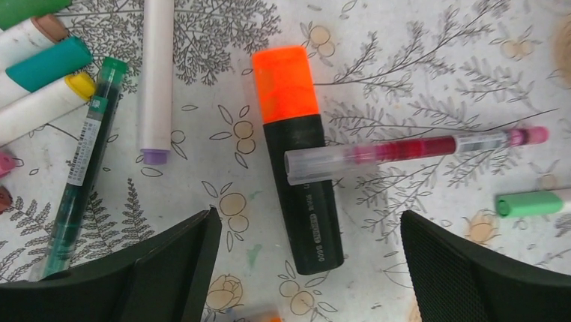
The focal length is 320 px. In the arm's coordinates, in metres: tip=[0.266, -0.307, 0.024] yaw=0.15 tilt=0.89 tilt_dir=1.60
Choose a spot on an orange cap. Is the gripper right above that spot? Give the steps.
Orange cap: pixel (285, 88)
Going straight down, the gripper lands at: (308, 213)
Offset right in the picture ≈ -0.011 m
Offset up in the picture ≈ 0.056 m
Picture right, in the arm's axes = (cos(yaw), sin(yaw)) = (cos(0.15), sin(0.15)) = (0.989, 0.149)
Picture up, in the arm's axes = (-sin(yaw), cos(yaw)) = (-0.149, 0.989)
Move = offset right × picture right + offset up × picture up = -0.011 × (0.989, 0.149) + 0.056 × (-0.149, 0.989) = (-0.019, 0.054) m
Goal = tip + move = (0.266, -0.307) + (-0.019, 0.054) = (0.247, -0.253) m
Distance to move = √((-0.019)² + 0.054²) = 0.057 m
Lined up (within 0.02 m)? 0.057 ≥ 0.02, so no
